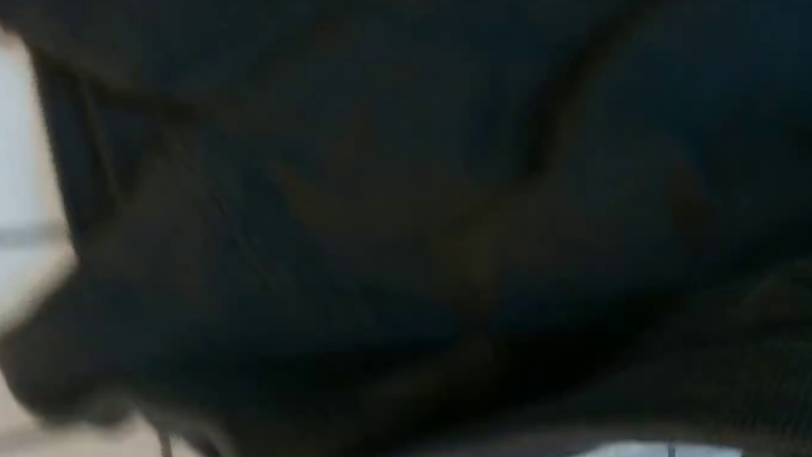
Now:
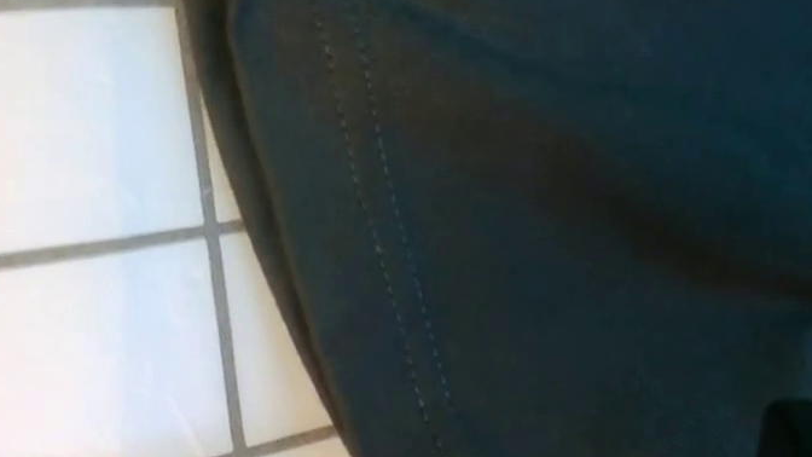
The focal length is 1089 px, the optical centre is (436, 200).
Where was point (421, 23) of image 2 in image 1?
out of view
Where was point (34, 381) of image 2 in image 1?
out of view
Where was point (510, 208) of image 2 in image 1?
out of view
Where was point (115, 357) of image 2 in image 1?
out of view
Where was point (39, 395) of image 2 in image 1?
out of view
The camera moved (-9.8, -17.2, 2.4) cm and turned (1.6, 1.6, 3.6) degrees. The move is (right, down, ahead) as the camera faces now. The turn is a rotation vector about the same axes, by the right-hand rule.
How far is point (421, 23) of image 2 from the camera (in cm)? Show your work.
In image 1: out of view, so can't triangulate
Estimated depth ≈ 20.1 cm
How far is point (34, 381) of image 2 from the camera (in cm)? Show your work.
In image 1: out of view, so can't triangulate
Estimated depth ≈ 16.7 cm
